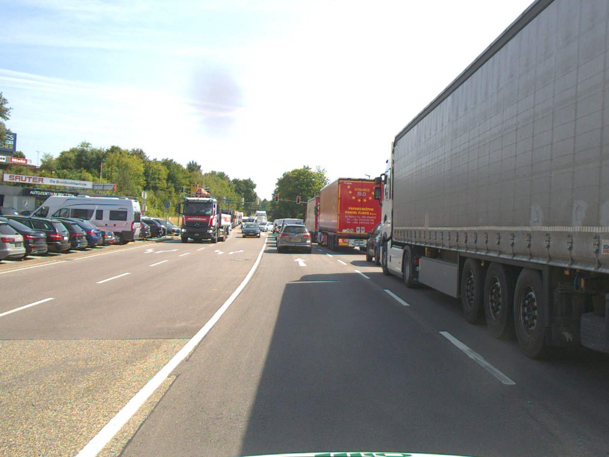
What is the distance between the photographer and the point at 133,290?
14.2m

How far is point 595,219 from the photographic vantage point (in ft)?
18.1

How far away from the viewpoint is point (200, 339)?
8299 millimetres

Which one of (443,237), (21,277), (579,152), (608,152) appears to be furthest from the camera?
(21,277)

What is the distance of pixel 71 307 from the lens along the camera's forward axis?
1148 centimetres

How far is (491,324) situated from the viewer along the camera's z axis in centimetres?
867

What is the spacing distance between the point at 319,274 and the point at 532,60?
12604mm

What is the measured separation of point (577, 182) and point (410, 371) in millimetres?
2487

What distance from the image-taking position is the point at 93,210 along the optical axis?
37967mm

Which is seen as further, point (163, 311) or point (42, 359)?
point (163, 311)

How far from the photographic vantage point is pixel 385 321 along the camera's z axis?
993 centimetres

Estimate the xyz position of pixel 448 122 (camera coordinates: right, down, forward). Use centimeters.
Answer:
(268, -189, 1133)

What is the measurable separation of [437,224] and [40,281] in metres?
10.5

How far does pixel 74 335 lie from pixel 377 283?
9.24m

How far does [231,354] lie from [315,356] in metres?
1.01

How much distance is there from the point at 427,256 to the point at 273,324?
5.52 meters

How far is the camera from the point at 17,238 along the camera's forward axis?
20.9 meters

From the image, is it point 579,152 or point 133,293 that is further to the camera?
point 133,293

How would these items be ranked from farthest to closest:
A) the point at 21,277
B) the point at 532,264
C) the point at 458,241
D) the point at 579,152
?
the point at 21,277 → the point at 458,241 → the point at 532,264 → the point at 579,152

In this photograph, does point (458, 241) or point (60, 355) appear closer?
point (60, 355)

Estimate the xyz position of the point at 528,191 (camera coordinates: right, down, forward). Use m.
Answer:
(2.63, -0.41, 7.11)

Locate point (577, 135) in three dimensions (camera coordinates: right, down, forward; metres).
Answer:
(2.68, -0.88, 5.94)

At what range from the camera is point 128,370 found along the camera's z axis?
6560 mm
